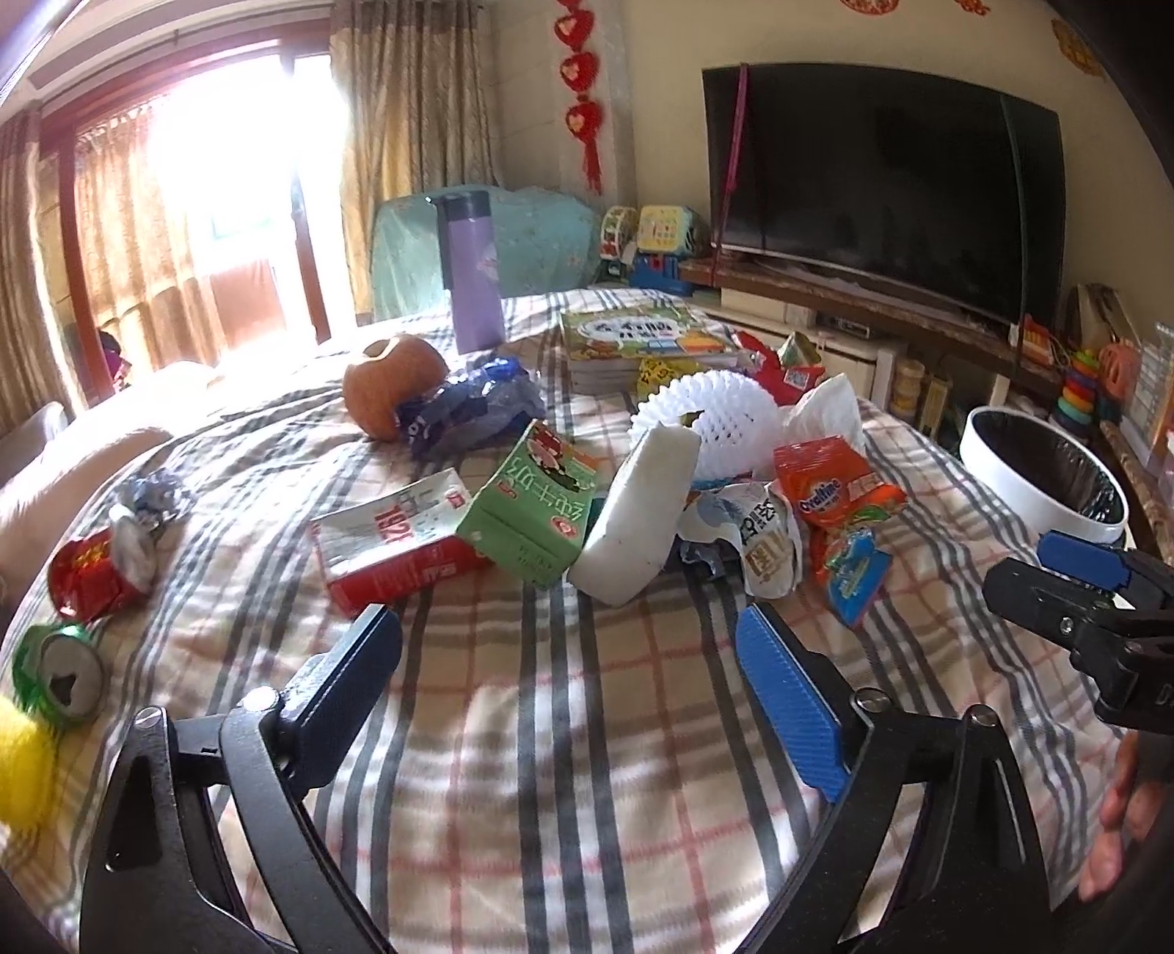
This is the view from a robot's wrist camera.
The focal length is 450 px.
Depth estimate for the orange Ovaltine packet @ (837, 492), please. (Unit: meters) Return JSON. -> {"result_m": 0.185}
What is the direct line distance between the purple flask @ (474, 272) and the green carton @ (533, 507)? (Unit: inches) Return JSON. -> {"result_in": 14.5}
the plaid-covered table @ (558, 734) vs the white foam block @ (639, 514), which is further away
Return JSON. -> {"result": "white foam block"}
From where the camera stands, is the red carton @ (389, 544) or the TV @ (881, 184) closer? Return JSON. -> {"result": "red carton"}
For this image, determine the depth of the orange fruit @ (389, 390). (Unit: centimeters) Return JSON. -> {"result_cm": 31.6}
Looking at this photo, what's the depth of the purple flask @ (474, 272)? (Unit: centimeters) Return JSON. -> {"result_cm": 45.4}
